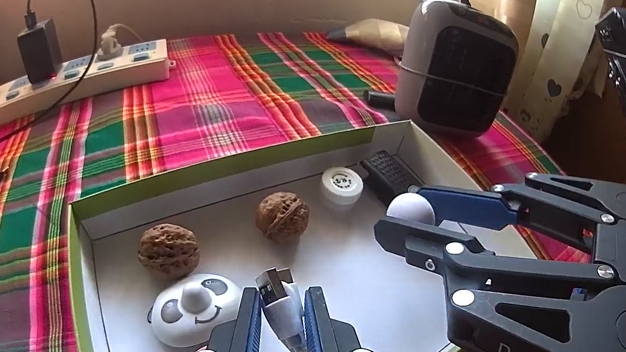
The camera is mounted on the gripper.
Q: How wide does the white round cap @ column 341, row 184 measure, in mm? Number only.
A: 26
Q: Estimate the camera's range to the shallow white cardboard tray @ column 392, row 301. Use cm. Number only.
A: 16.5
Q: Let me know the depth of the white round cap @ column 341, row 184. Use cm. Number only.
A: 19.1
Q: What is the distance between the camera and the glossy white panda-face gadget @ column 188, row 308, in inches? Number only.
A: 5.0
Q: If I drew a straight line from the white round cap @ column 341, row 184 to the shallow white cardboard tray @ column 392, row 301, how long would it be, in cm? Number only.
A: 7.7
